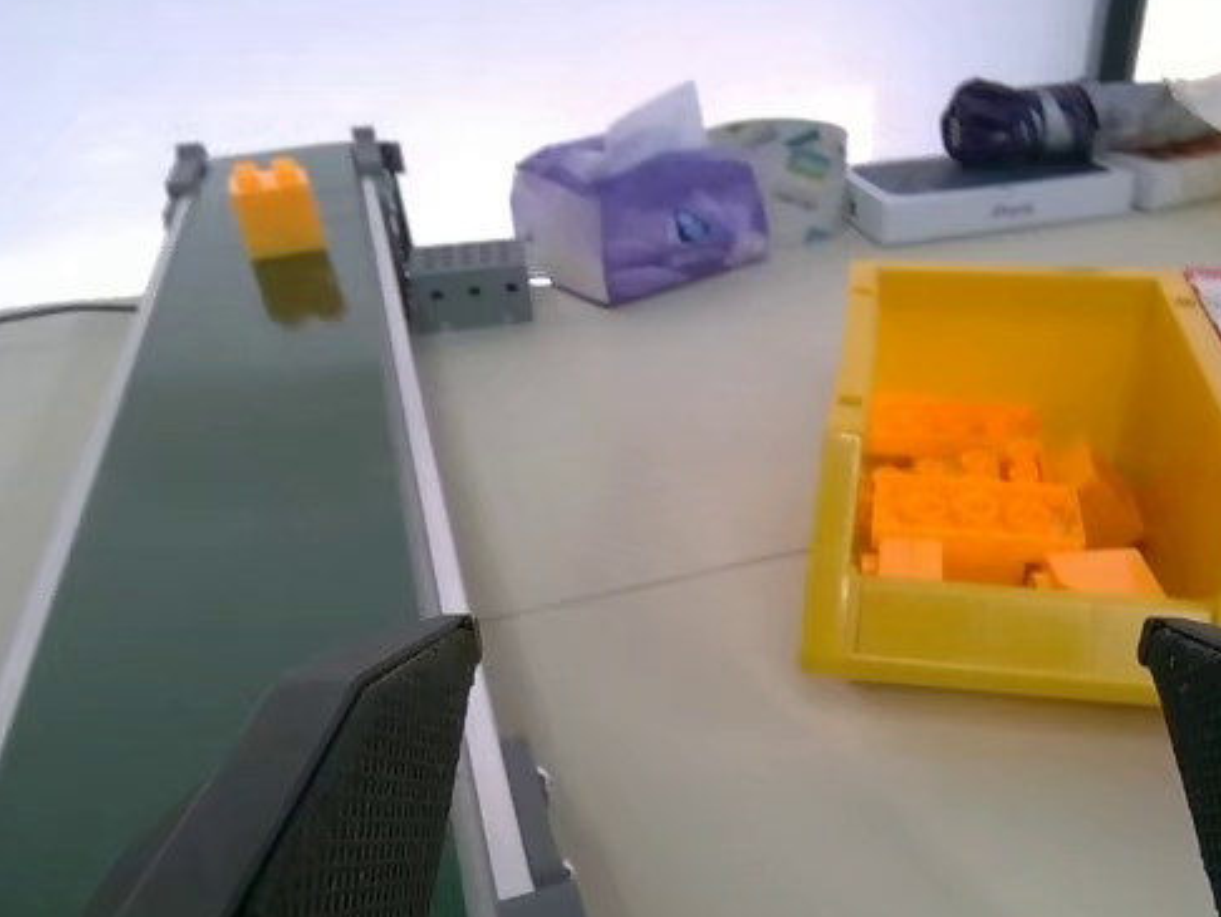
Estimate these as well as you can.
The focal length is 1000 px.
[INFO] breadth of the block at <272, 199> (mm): 33
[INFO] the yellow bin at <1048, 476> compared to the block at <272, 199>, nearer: yellow bin
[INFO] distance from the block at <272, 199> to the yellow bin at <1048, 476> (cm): 33.9
